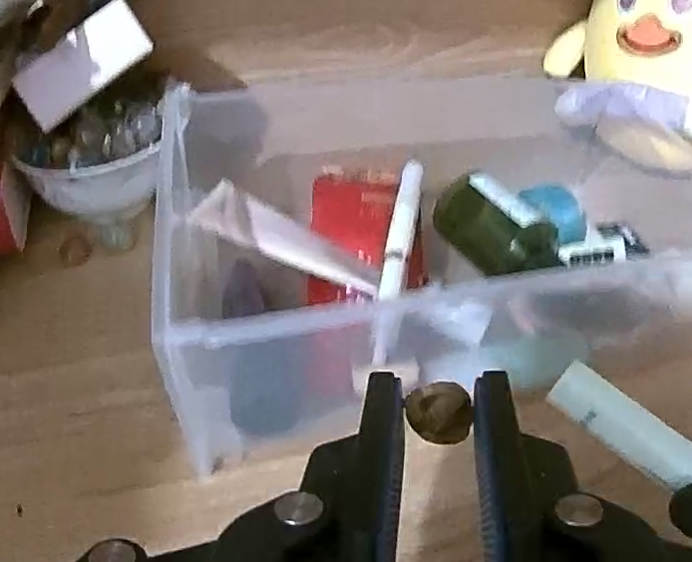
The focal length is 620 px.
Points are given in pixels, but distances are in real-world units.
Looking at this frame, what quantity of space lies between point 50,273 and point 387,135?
197 mm

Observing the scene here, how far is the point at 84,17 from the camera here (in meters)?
0.27

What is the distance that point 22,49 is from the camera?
0.28 metres

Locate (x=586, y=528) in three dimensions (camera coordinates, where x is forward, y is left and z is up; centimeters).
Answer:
(7.2, -3.1, -3.4)

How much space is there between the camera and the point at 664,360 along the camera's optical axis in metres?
0.26

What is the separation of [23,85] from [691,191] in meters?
0.34

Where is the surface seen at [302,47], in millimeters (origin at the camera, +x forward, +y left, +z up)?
(384, 32, 153)

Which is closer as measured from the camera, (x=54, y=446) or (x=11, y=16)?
(x=54, y=446)

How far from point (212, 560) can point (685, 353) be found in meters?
0.26

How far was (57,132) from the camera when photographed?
0.29 meters

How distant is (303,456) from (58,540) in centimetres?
10.2

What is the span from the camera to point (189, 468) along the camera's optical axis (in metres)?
0.22

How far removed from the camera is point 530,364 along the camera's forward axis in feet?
0.76

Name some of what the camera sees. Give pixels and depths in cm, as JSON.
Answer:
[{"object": "bowl", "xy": [97, 183], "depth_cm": 28.8}, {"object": "tube", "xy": [626, 422], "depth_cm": 15.5}, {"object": "bin", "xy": [204, 390], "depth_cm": 19.0}]

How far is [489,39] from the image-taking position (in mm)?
421

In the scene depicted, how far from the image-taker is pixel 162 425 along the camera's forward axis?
23.7 cm

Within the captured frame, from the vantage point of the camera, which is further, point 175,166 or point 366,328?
point 175,166

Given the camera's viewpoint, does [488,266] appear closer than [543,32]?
Yes
